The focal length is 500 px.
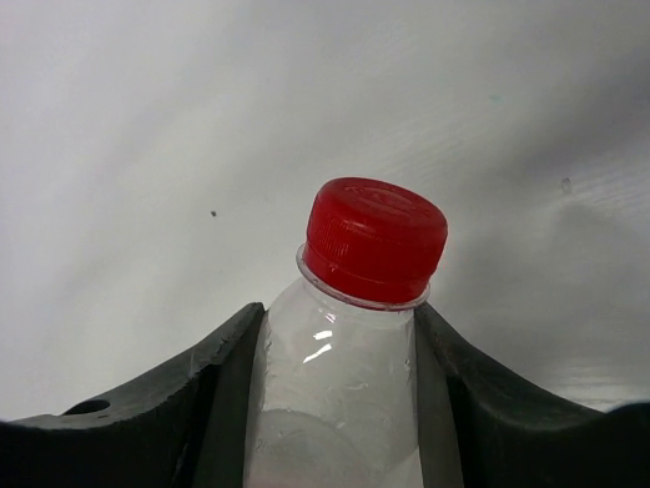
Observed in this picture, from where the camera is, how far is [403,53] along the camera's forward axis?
0.216 m

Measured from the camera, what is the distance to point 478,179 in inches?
7.68

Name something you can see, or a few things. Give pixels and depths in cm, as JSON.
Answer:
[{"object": "red-capped bottle", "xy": [372, 245], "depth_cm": 10.8}]

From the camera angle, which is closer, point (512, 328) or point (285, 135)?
point (512, 328)

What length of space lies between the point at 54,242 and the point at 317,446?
44.9 cm

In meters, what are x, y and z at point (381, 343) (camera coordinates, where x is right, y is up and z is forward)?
(0.014, -0.024, 0.119)

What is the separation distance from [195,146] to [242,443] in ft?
0.801

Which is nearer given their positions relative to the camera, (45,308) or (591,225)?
(591,225)

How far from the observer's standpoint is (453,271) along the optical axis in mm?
204

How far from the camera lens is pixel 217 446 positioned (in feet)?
0.311

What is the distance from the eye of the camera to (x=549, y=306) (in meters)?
0.178

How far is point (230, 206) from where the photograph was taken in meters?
0.302

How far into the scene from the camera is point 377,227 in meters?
0.108

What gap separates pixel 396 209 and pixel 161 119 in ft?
0.911

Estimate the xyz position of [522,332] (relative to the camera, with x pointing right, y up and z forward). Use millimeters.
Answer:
(76, -34, 186)

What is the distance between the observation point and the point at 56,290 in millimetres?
488

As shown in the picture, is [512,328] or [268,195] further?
[268,195]

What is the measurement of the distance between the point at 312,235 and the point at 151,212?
275 millimetres
